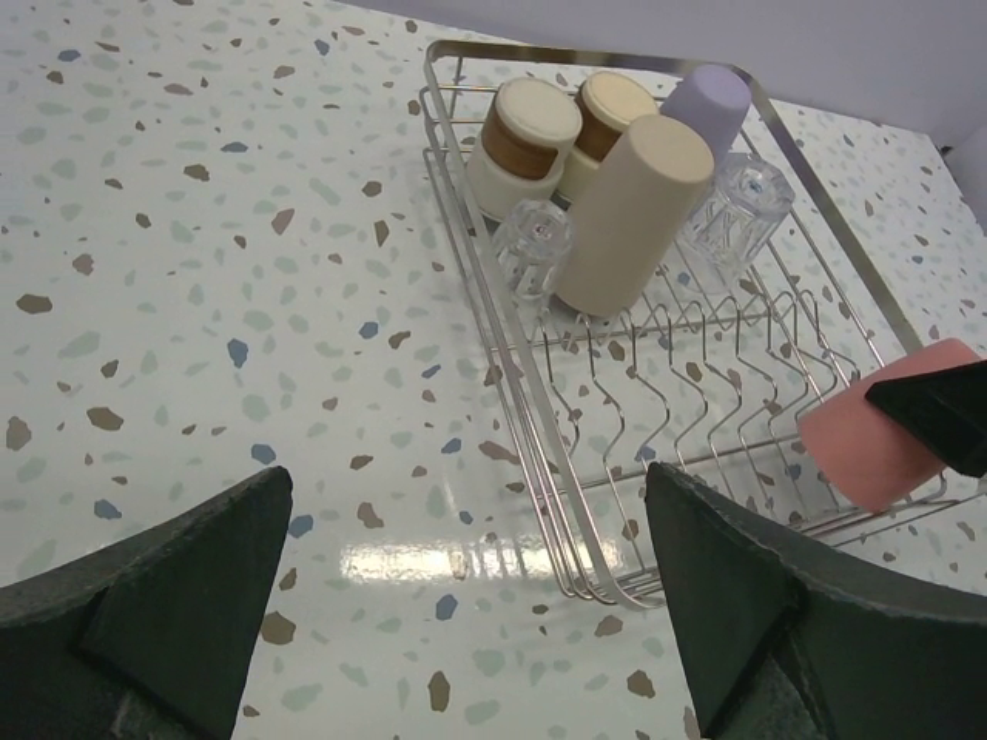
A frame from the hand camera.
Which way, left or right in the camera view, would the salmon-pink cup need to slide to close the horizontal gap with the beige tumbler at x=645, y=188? left
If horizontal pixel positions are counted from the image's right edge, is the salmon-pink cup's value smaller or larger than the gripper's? smaller
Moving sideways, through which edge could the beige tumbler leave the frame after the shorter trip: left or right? right
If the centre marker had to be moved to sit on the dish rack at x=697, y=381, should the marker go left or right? right
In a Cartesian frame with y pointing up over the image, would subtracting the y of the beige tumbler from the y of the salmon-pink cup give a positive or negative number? negative
